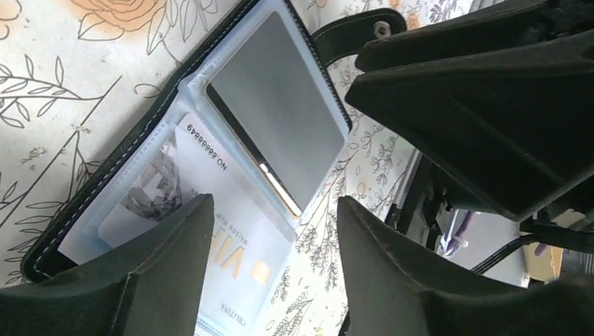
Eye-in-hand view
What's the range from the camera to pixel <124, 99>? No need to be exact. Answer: 5 in
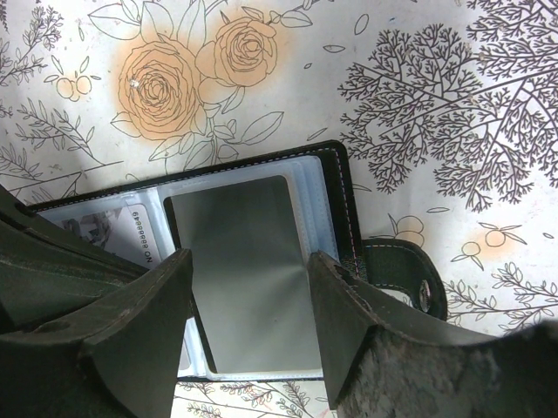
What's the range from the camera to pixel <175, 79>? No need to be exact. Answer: 6 in
